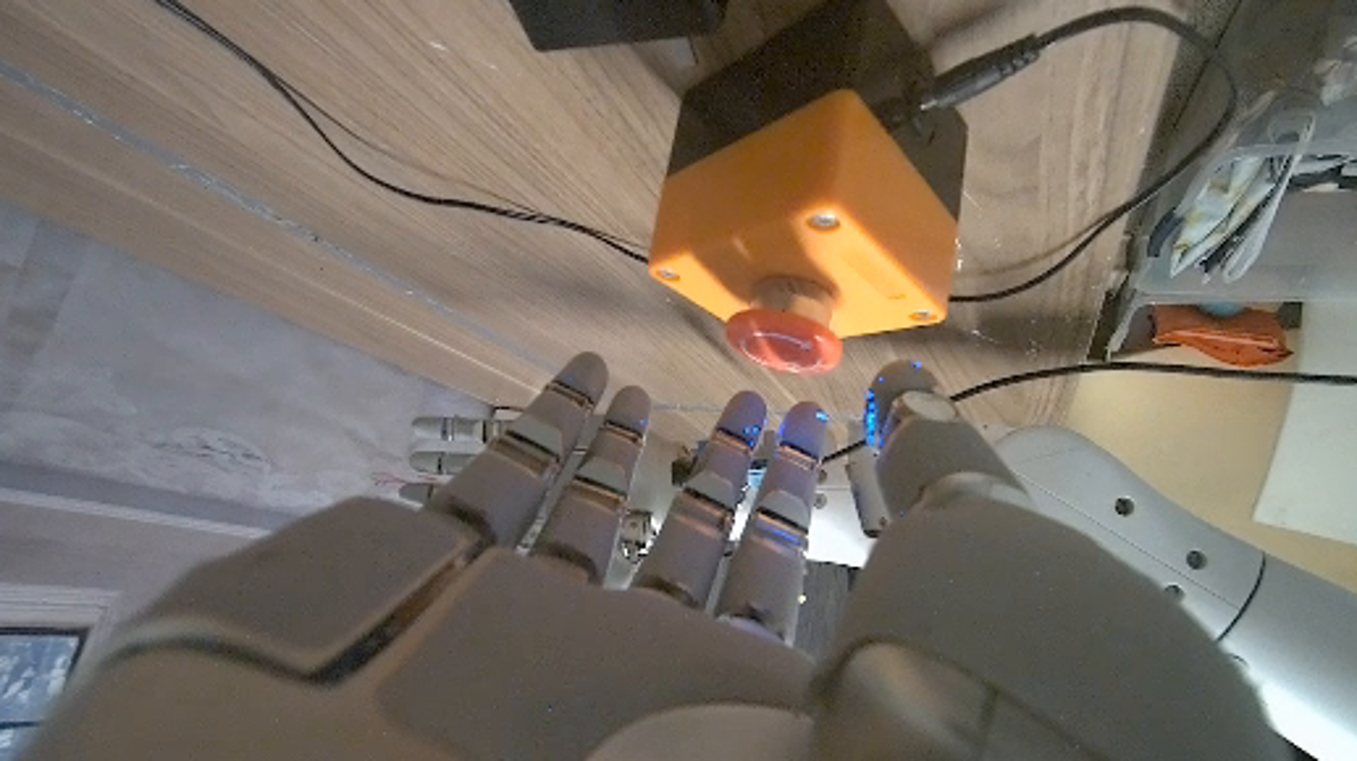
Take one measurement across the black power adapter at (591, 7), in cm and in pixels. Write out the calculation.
Physical span ≈ 5.6 cm
Opposite edges: (513, 7), (725, 7)
Apparent span = 725 - 513 = 212 px
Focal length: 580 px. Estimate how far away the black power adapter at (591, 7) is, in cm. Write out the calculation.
Depth = focal length × physical span / apparent span = 580 × 5.6 / 212 = 15.3 cm
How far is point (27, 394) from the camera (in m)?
0.47
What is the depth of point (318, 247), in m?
0.42
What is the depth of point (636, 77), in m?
0.21
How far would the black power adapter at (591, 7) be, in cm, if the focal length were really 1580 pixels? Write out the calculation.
Depth = focal length × physical span / apparent span = 1580 × 5.6 / 212 = 41.7 cm
